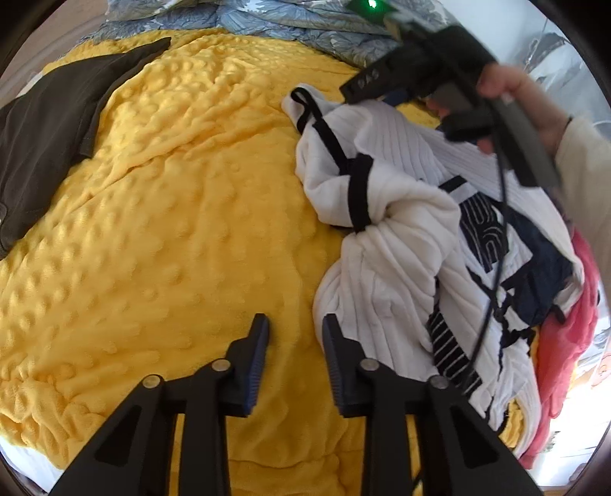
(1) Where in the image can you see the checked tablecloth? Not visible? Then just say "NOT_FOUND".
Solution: NOT_FOUND
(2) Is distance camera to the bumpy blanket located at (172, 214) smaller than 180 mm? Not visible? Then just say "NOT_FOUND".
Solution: yes
